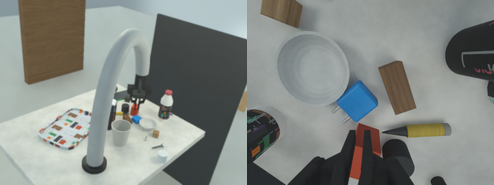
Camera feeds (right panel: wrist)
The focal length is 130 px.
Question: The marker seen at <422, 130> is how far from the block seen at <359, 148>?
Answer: distance from the block seen at <359, 148> to the marker seen at <422, 130> is roughly 8.4 centimeters

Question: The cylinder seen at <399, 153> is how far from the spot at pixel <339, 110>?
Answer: distance from the spot at pixel <339, 110> to the cylinder seen at <399, 153> is roughly 9.6 centimeters

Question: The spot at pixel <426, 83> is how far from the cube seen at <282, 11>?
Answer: distance from the cube seen at <282, 11> to the spot at pixel <426, 83> is roughly 17.3 centimeters

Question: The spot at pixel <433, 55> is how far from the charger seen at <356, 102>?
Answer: distance from the charger seen at <356, 102> to the spot at pixel <433, 55> is roughly 10.8 centimeters

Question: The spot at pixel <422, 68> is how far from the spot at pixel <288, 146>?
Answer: distance from the spot at pixel <288, 146> to the spot at pixel <422, 68> is roughly 22.0 centimeters

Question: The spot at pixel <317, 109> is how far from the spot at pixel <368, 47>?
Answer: distance from the spot at pixel <368, 47> to the spot at pixel <317, 109> is roughly 10.6 centimeters

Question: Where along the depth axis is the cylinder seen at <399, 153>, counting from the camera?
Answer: The camera sees the cylinder seen at <399, 153> at a depth of 15.8 centimeters.

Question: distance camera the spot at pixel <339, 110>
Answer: Relative to the camera, the spot at pixel <339, 110> sits at a depth of 17.6 centimeters.

